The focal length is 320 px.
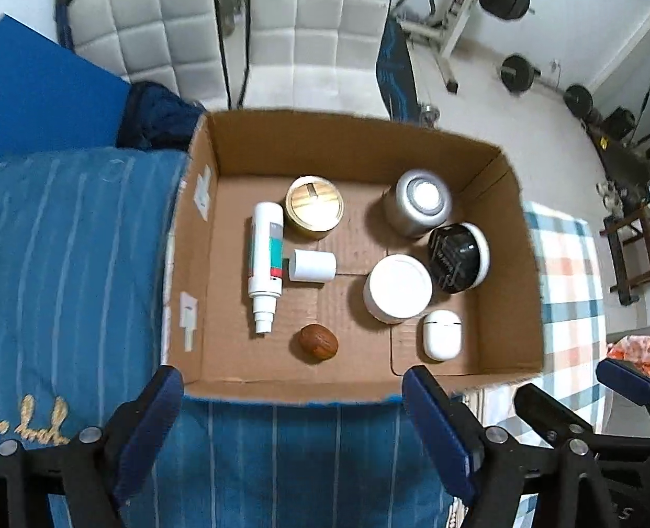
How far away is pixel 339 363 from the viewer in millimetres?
316

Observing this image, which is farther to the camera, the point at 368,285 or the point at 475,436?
the point at 368,285

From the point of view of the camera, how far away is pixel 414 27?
147.6 centimetres

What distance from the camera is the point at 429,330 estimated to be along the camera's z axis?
32.0 cm

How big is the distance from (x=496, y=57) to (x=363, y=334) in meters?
2.416

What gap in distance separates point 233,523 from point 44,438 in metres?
0.246

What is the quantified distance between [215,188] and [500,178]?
0.323 meters

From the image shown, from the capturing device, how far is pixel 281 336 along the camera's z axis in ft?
1.027

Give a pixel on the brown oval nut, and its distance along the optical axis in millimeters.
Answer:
(318, 342), 290 millimeters

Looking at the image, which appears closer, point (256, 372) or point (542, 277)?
point (256, 372)

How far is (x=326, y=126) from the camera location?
0.963 feet

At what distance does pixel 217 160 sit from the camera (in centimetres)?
32.9

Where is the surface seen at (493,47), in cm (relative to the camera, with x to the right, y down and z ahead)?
(122.1, -150.7, 164.1)

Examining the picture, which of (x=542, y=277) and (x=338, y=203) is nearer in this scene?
(x=338, y=203)

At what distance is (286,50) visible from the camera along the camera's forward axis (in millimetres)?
776

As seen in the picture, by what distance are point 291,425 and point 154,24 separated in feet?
2.717

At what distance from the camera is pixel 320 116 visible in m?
0.280

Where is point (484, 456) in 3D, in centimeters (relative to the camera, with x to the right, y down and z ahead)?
(4.7, 5.3, 7.2)
